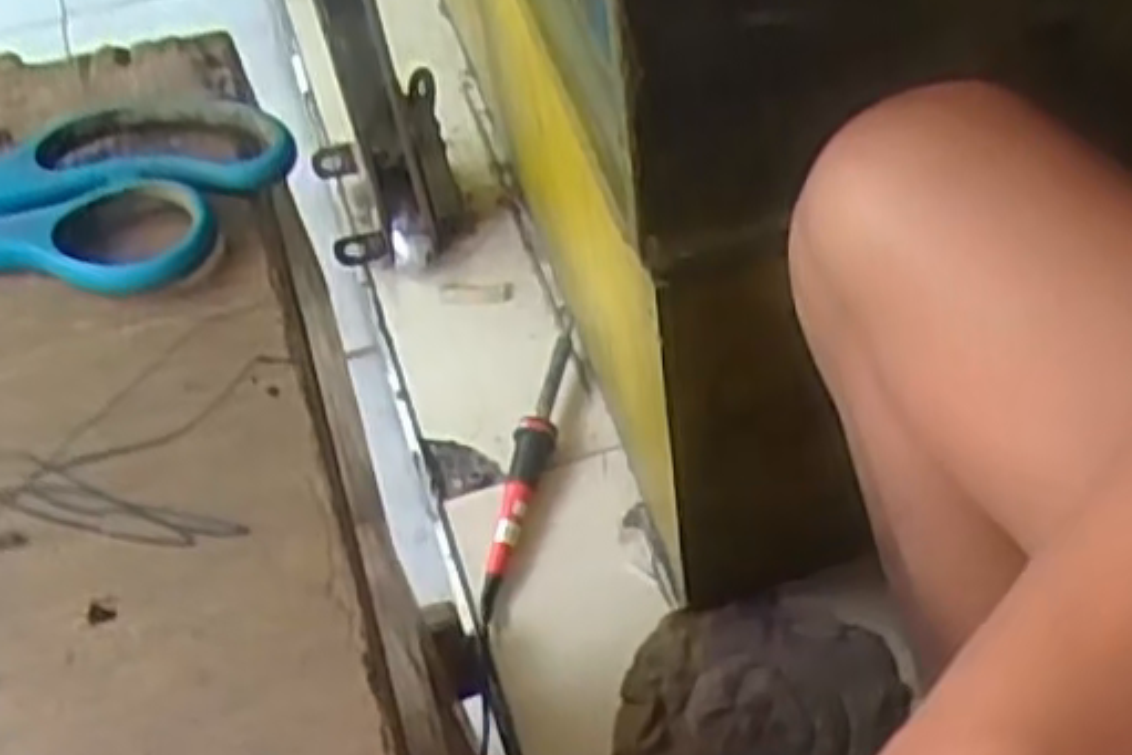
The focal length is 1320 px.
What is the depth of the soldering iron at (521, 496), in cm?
93.3
